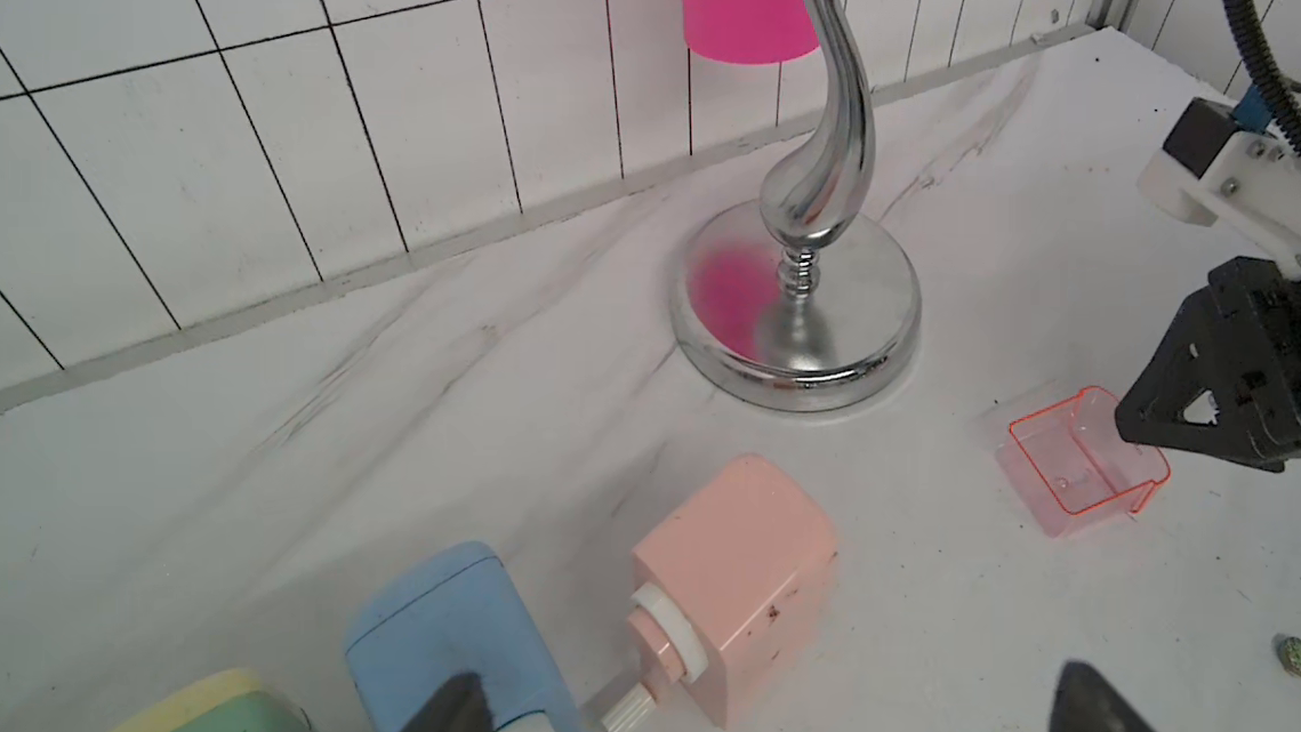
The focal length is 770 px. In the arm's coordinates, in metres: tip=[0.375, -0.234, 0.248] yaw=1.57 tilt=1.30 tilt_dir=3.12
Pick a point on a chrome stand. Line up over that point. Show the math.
Chrome stand: pixel (797, 305)
Spot straight below the gripper: below the image
Error right in the image ≈ 0.044 m
Error up in the image ≈ 0.264 m
Image right, in the arm's axes = (cos(yaw), sin(yaw)) = (cos(1.57), sin(1.57)) = (0.001, 1.000)
Image up, in the arm's axes = (-sin(yaw), cos(yaw)) = (-1.000, 0.001)
Move = error right × image right + error up × image up = 0.044 × (0.001, 1.000) + 0.264 × (-1.000, 0.001) = (-0.264, 0.044) m
Goal = tip + move = (0.375, -0.234) + (-0.264, 0.044) = (0.111, -0.190) m
Distance to move = √((-0.264)² + 0.044²) = 0.268 m
Lined up already (within 0.02 m)? 0.268 ≥ 0.02, so no
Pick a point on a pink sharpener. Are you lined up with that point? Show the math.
Pink sharpener: pixel (737, 562)
Spot straight below the gripper: below the image
Error right in the image ≈ 0.007 m
Error up in the image ≈ 0.095 m
Image right, in the arm's axes = (cos(yaw), sin(yaw)) = (cos(1.57), sin(1.57)) = (0.001, 1.000)
Image up, in the arm's axes = (-sin(yaw), cos(yaw)) = (-1.000, 0.001)
Move = error right × image right + error up × image up = 0.007 × (0.001, 1.000) + 0.095 × (-1.000, 0.001) = (-0.095, 0.007) m
Goal = tip + move = (0.375, -0.234) + (-0.095, 0.007) = (0.280, -0.227) m
Distance to move = √((-0.095)² + 0.007²) = 0.095 m
Lined up (within 0.02 m)? 0.095 ≥ 0.02, so no
